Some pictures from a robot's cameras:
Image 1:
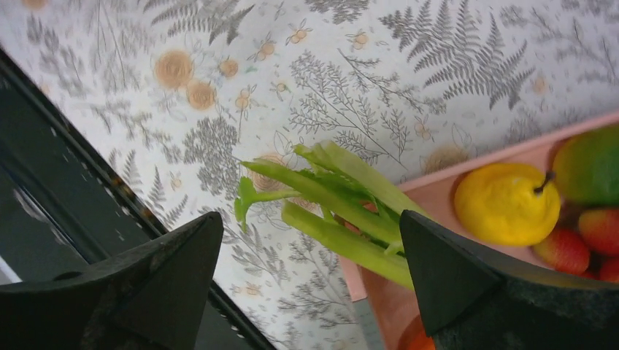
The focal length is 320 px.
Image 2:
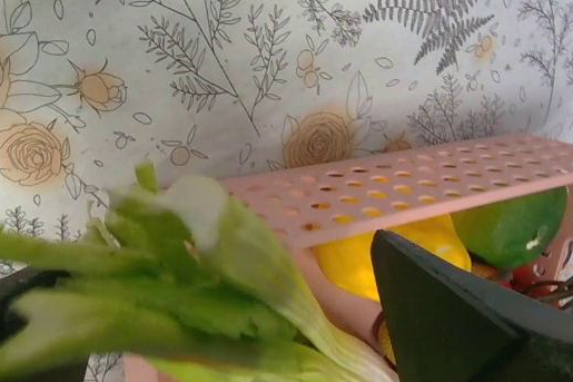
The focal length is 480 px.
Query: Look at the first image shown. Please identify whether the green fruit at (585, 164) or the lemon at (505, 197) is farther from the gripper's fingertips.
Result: the green fruit
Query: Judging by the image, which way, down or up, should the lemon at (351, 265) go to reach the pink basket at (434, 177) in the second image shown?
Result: up
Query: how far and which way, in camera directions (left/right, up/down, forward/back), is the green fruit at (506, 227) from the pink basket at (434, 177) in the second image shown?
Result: 5.5 cm right; 2.7 cm down; 3.6 cm forward
